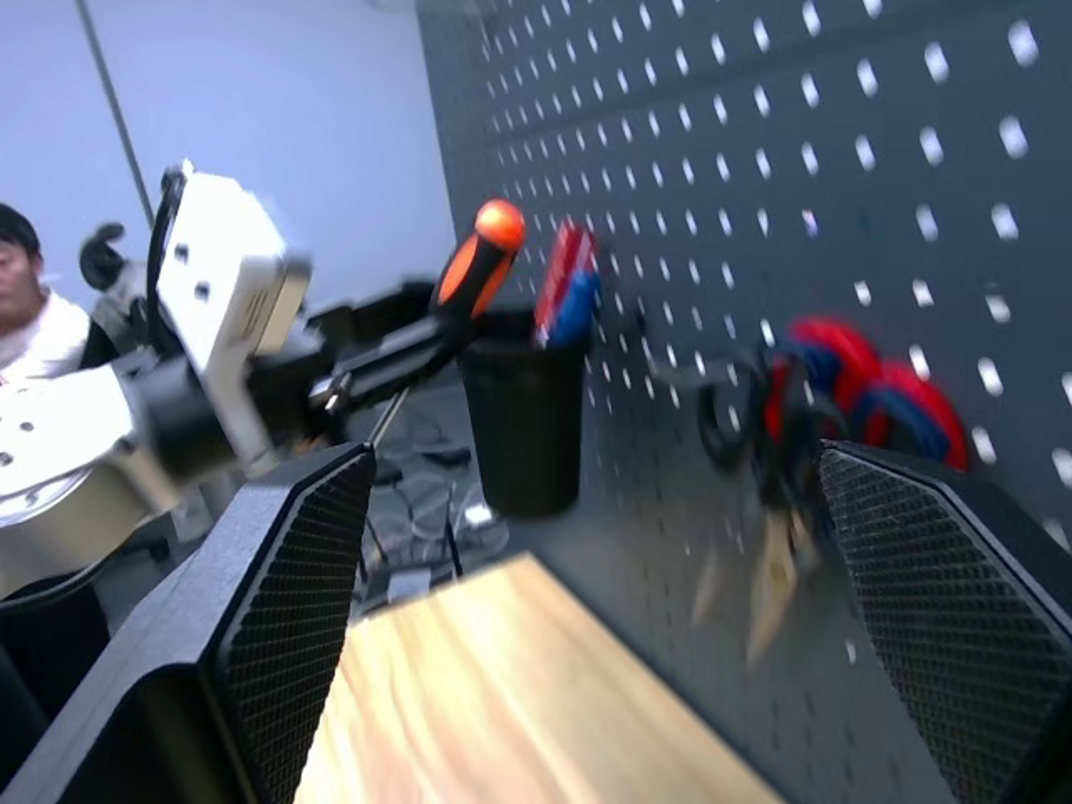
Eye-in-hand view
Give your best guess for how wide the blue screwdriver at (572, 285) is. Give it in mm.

30mm

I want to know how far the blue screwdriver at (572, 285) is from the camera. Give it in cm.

35.6cm from the camera.

